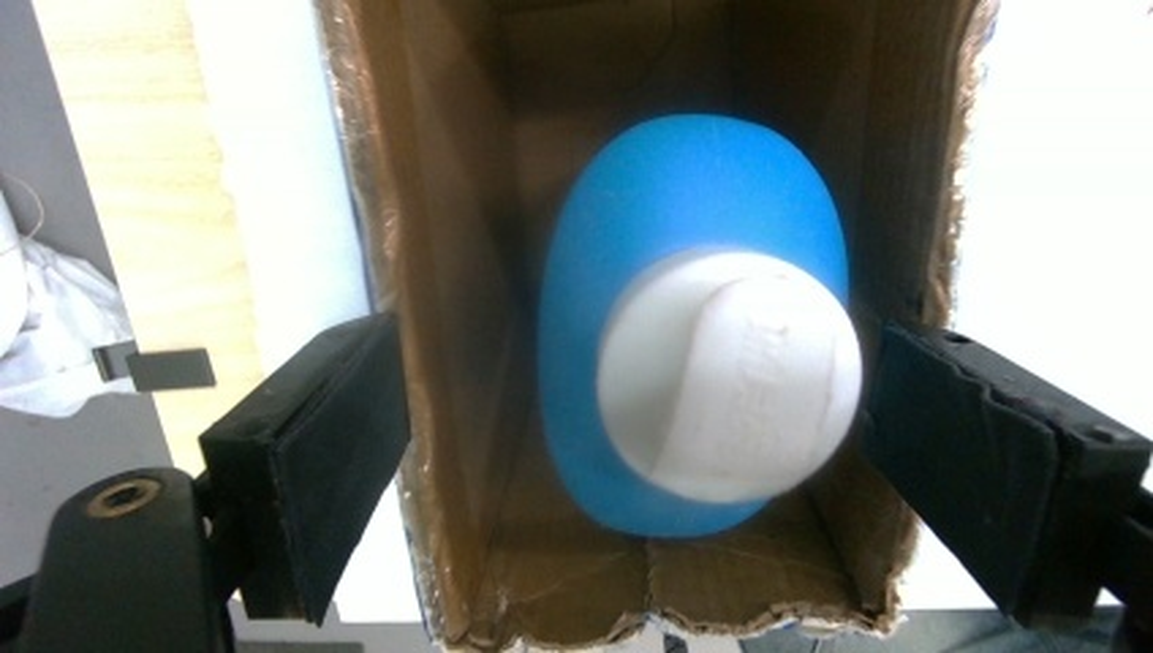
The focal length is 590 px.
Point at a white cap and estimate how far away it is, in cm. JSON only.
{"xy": [730, 349], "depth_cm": 6.6}
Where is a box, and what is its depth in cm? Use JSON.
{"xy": [613, 69], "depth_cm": 24.3}
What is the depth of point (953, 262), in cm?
9.6
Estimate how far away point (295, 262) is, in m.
0.28
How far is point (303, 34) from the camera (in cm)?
24.9
